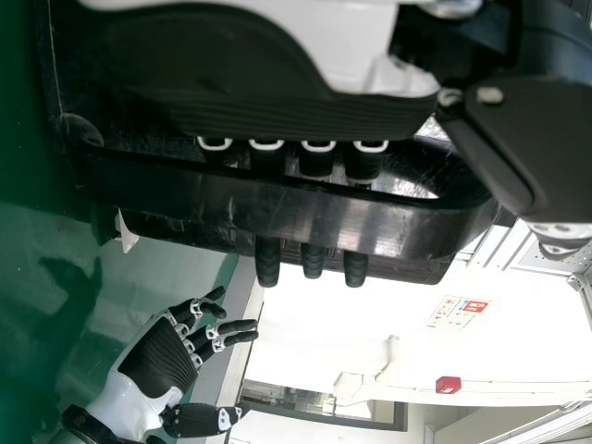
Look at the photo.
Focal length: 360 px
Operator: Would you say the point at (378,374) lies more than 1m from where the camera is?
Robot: Nope.
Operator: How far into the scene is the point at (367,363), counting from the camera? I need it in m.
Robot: 0.856
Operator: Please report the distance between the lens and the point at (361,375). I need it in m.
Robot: 0.848
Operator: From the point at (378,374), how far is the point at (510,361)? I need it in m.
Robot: 0.397
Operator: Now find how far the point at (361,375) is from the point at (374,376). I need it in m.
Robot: 0.035
